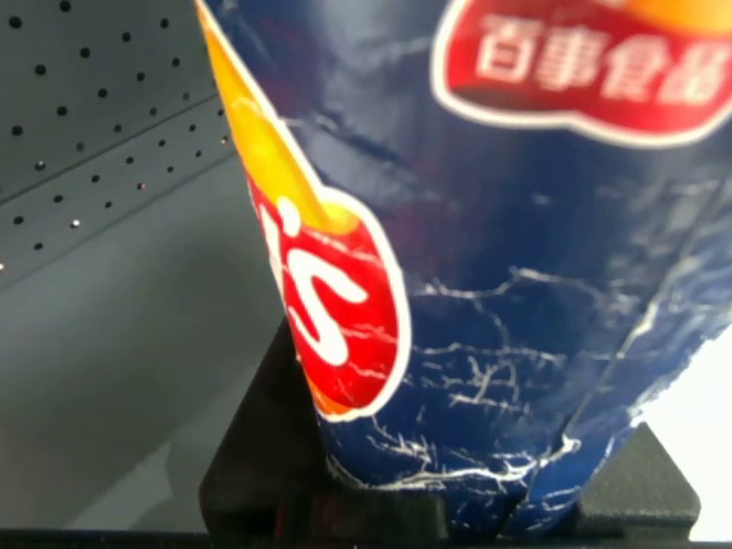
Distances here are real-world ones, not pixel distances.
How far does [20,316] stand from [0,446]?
0.260 ft

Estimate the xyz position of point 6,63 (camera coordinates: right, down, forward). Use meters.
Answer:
(-0.176, -0.104, 0.250)

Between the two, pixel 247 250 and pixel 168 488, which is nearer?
pixel 168 488

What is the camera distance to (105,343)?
0.30 metres

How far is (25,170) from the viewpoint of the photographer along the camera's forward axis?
0.28 m

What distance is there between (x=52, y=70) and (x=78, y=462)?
0.20m

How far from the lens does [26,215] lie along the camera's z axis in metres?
0.30

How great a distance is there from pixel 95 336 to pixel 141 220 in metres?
0.09

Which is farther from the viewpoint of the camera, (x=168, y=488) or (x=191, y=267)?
(x=191, y=267)

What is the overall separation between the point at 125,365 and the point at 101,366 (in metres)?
0.01

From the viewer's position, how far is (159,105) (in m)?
0.33

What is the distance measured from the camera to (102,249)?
33.9cm

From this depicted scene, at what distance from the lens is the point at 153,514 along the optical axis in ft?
0.82

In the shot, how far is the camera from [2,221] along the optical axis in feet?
0.95

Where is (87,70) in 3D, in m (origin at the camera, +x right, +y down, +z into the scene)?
(-0.153, -0.113, 0.281)

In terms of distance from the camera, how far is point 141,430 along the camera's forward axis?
0.896ft

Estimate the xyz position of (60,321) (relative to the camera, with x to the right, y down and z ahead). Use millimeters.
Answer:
(-184, 28, 306)

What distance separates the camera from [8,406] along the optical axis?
10.77 inches

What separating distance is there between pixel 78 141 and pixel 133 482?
0.642 feet

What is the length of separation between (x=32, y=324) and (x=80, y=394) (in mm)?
59

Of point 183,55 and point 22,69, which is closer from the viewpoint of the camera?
point 22,69
